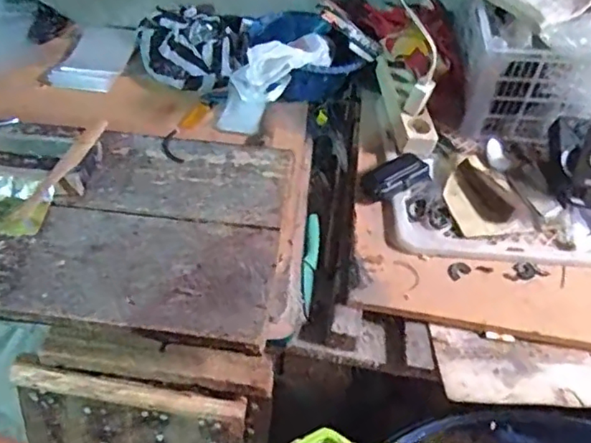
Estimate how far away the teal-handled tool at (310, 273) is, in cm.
82.5
